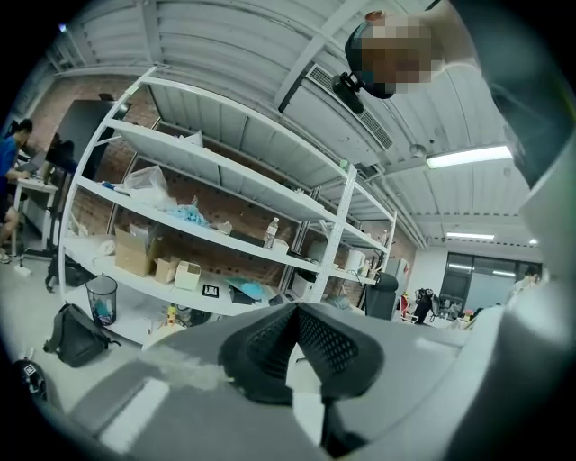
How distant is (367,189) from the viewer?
2112 mm

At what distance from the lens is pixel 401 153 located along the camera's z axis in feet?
4.77

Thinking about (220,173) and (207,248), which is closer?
(220,173)

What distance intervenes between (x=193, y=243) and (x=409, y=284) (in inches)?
213.89

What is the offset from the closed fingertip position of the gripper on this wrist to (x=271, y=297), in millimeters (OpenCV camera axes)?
(-177, 502, 986)

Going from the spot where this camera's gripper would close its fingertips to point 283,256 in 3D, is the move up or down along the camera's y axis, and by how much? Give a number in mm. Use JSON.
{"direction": "down", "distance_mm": 94}

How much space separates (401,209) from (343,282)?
1.76 metres

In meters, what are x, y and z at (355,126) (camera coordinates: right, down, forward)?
(0.725, -1.194, 1.206)

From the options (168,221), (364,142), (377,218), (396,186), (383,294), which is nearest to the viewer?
(168,221)

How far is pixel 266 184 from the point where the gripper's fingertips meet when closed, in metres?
0.76

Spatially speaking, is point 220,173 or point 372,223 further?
point 372,223

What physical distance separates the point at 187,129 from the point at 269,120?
37.00 inches

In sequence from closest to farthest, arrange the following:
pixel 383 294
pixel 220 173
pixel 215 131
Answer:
pixel 220 173, pixel 215 131, pixel 383 294

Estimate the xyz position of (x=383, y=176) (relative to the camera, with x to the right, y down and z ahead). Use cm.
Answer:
(136.8, -83.0, 169.7)

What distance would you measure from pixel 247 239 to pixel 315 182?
0.99 m

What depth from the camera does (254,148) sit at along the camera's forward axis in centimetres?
111.6

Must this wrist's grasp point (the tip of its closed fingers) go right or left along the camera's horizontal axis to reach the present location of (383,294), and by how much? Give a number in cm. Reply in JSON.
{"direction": "right", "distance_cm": 86.9}

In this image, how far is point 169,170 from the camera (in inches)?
38.41

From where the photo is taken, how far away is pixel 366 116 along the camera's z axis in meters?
1.05

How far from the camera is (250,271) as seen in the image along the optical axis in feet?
4.49

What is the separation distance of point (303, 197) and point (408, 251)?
4.14 metres

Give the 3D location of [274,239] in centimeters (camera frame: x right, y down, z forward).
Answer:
(-11.1, 4.8, 92.6)

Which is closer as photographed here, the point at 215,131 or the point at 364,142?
the point at 215,131

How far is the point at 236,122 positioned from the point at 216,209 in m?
0.79

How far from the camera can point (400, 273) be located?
5.944 ft

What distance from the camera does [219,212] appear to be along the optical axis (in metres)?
1.22

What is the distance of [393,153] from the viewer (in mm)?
1529
